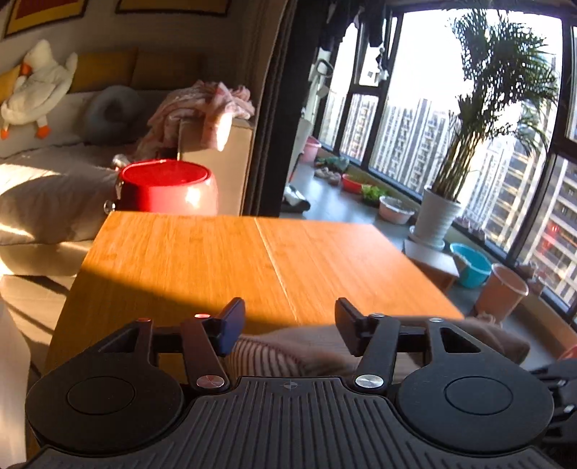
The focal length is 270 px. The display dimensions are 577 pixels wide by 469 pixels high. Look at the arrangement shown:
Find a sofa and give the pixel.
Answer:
[43, 188]

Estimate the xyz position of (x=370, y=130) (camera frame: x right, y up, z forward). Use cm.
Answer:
(95.5, 126.5, 287.1)

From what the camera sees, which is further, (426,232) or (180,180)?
(426,232)

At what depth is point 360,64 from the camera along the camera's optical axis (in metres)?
2.854

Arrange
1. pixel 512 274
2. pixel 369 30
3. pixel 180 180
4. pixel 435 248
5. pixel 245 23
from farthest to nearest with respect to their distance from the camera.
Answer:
pixel 369 30
pixel 435 248
pixel 512 274
pixel 245 23
pixel 180 180

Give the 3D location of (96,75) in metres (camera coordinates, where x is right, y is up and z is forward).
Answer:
(-1.040, 0.883, 0.973)

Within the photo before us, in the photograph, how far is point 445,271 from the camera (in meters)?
1.168

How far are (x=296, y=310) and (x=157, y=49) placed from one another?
1586mm

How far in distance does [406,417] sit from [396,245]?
1925 millimetres

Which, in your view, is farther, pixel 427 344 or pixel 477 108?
pixel 477 108

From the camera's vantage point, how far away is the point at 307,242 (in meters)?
0.455

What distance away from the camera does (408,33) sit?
6.849ft

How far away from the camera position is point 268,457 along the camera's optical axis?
3.9 centimetres

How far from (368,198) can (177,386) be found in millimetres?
2567

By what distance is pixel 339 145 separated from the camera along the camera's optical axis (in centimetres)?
349.1

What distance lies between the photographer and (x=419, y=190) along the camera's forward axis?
2.374 m

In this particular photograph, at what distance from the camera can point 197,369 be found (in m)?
0.068

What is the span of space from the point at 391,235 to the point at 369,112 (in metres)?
1.770

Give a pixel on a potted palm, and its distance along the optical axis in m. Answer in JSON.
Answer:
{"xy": [480, 119], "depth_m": 1.417}
